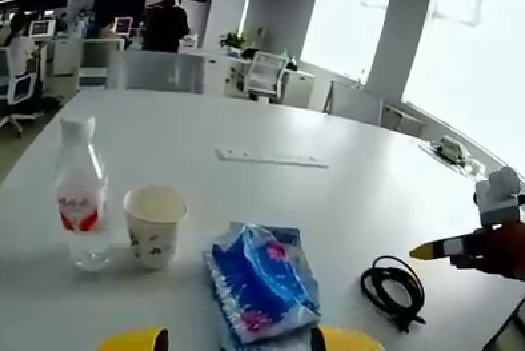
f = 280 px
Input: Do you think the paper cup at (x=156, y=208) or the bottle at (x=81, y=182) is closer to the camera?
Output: The bottle.
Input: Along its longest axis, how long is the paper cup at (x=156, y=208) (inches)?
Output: 3.7 inches.
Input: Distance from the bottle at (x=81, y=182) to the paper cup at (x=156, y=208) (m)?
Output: 0.104 metres.
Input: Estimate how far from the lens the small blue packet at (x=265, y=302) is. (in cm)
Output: 27.5 centimetres.
